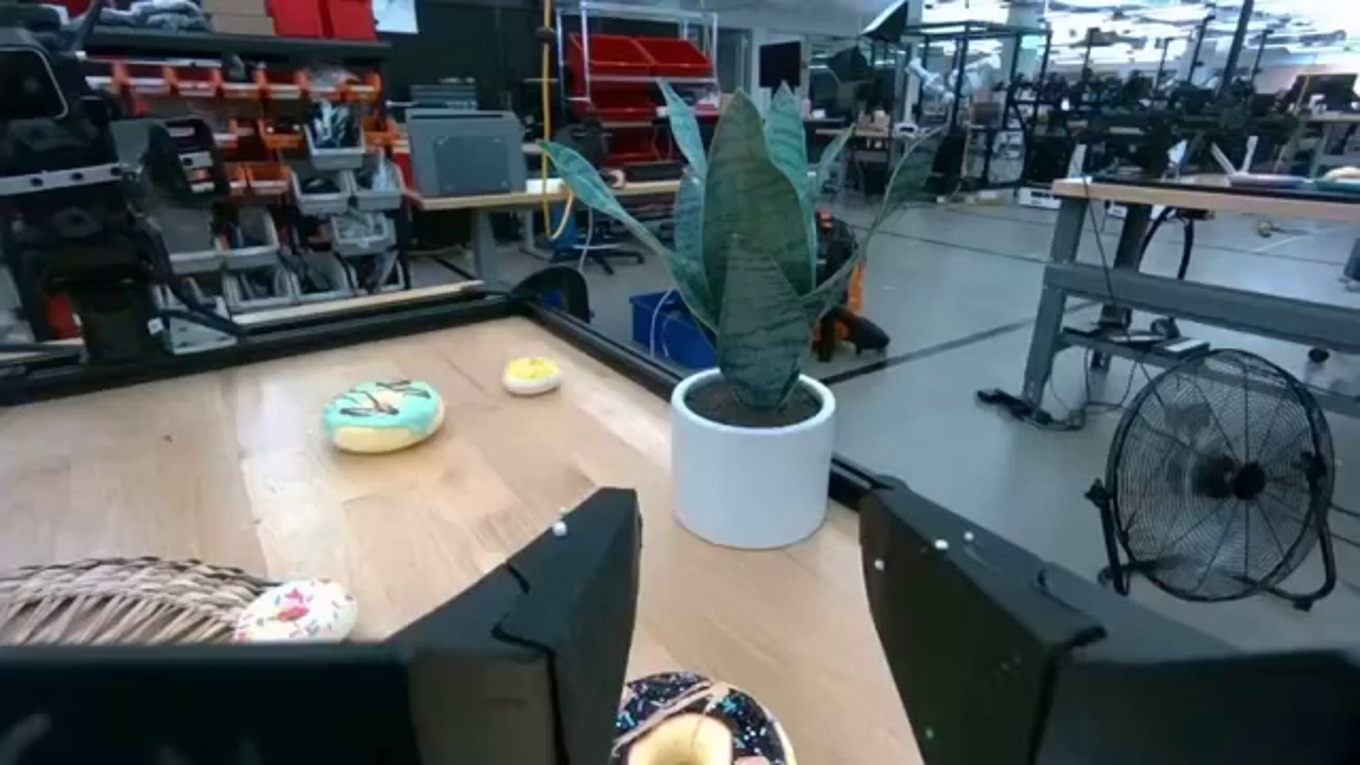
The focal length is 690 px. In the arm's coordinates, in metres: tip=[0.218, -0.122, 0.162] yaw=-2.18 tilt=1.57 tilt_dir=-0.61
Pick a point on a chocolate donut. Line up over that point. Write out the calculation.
Chocolate donut: at (687, 723)
Going straight down, the gripper lands: below the picture
Gap right in the picture ≈ -0.011 m
Gap up in the picture ≈ 0.090 m
Picture right, in the arm's axes = (cos(yaw), sin(yaw)) = (cos(-2.18), sin(-2.18)) = (-0.572, -0.820)
Picture up, in the arm's axes = (-sin(yaw), cos(yaw)) = (0.820, -0.572)
Move = gap right · picture right + gap up · picture up = -0.011 · (-0.572, -0.820) + 0.090 · (0.820, -0.572) = (0.080, -0.042) m
New position = tip + move = (0.218, -0.122) + (0.080, -0.042) = (0.298, -0.164) m
Distance to move = √(0.080² + (-0.042)²) = 0.090 m
Lined up to begin with (within 0.02 m)? 0.090 ≥ 0.02, so no
